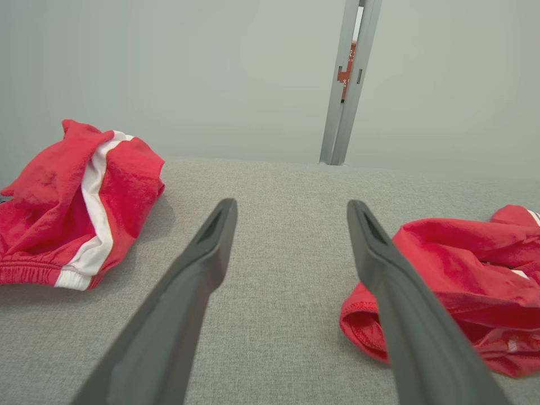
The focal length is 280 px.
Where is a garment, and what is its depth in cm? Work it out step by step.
Position in the image: (52, 238)
Endpoints: (1, 283), (141, 140)
Span in pixels = sqrt((141 - 1)^2 + (283 - 140)^2) = 200 px
Physical span: about 16.3 cm
Depth = focal length * physical span / span in pixels = 280 * 16.3 / 200 = 22.8 cm
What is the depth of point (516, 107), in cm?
74.6
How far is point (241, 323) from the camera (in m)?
0.21
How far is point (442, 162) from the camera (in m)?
0.82
